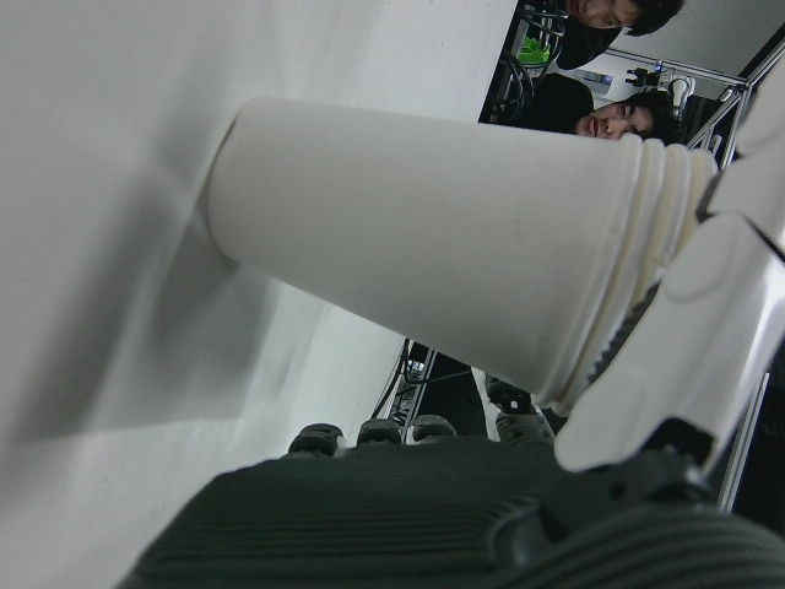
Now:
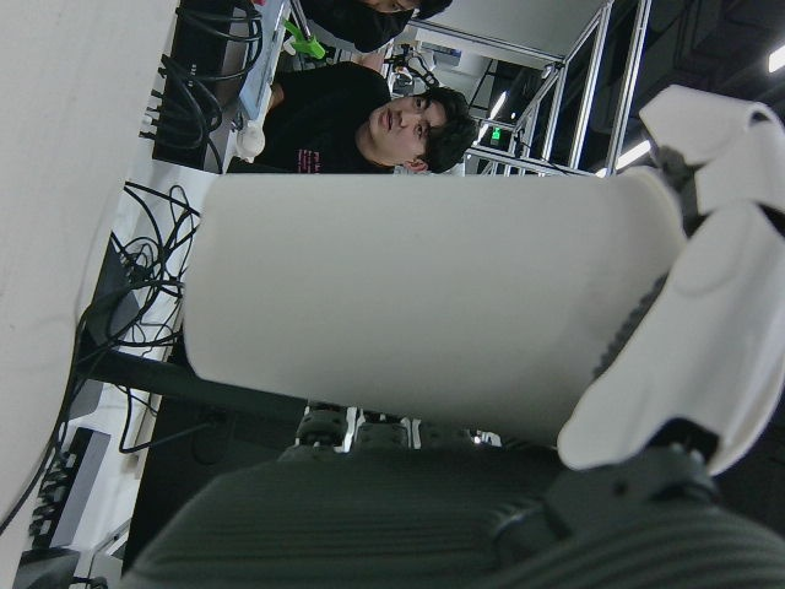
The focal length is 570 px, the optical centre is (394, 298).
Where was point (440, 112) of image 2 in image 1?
[647, 116]
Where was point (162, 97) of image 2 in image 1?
hidden
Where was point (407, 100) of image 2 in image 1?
[612, 107]
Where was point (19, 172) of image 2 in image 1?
[450, 115]
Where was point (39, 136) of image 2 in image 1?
[461, 90]
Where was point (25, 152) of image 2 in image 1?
[455, 101]
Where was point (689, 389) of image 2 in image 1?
moved
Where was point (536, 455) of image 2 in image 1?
on the gripper
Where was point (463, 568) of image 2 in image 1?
on the gripper
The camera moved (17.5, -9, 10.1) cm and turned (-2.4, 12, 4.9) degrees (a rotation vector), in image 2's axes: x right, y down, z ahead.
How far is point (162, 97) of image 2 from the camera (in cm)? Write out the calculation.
In image 1: hidden, so can't triangulate
Depth by eye ≈ 61.2 cm
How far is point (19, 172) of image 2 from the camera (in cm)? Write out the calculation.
In image 1: (450, 115)
Lens distortion: small
Corrected for the turn = (450, 115) rotated by (2.4, -12, -4.9) degrees = (313, 88)
Shift in x = 313 − 19 = 294 px
Pixels from centre = 313 − 394 = -81 px
Depth = (focal length × move right − pixels from centre × move ahead) / shift = (570 × 17.5 − (-81) × 10.1) / 294 = (9975 − (-818.1)) / 294 = 10793.1 / 294 = 36.7 cm
